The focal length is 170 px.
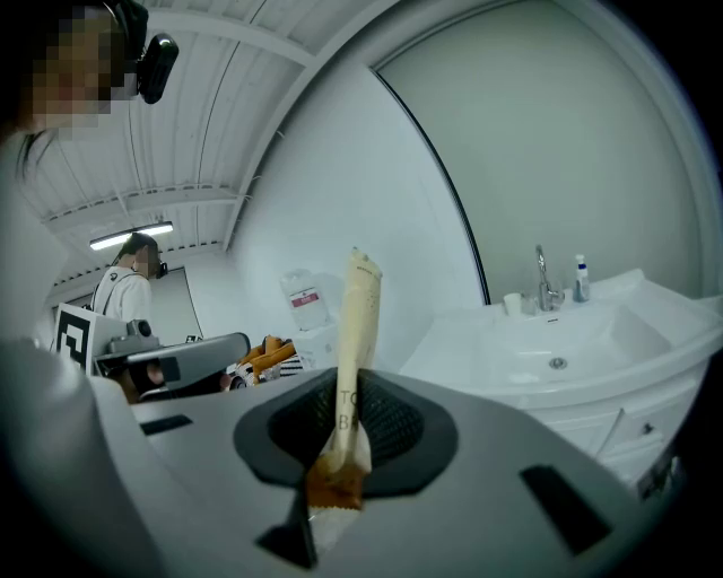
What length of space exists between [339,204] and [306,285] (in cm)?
59.3

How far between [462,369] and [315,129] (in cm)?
168.7

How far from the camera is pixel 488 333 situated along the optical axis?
47.9 cm

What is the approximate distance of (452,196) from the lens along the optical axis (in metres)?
0.697

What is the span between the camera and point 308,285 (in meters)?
1.198

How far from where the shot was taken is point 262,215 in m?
1.736

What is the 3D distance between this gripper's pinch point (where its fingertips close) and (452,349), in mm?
511

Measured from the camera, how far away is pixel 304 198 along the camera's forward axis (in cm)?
123.8

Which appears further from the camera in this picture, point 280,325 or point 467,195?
point 280,325

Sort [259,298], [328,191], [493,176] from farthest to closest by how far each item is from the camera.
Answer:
[259,298]
[328,191]
[493,176]

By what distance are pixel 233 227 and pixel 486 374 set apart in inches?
130.97

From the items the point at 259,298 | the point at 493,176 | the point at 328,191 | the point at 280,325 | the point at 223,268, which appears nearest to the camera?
the point at 493,176

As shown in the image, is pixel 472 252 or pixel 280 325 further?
pixel 280 325

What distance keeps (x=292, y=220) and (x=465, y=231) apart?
52.59 inches

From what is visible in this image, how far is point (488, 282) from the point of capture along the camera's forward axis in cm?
74.4

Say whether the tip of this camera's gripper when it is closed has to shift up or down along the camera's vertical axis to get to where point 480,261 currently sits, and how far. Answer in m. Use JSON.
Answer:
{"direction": "up", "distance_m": 0.178}

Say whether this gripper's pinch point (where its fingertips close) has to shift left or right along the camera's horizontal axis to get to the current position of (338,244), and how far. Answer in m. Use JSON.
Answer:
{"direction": "left", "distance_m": 0.136}

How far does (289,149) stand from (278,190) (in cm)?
40.1

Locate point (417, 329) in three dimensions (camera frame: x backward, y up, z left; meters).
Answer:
(-0.884, -0.234, -0.313)

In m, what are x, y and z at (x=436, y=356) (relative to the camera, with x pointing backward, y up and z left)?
(-0.489, -0.221, -0.242)

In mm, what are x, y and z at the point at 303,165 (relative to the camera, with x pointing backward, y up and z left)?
(-1177, 980, 457)

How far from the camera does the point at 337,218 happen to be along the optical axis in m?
1.078

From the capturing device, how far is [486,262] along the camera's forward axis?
0.735 m

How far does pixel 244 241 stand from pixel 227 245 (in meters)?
0.952

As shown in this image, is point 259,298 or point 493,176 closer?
point 493,176

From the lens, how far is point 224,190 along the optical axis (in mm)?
1642

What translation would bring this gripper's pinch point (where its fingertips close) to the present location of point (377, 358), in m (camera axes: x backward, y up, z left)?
(-0.991, -0.438, -0.130)
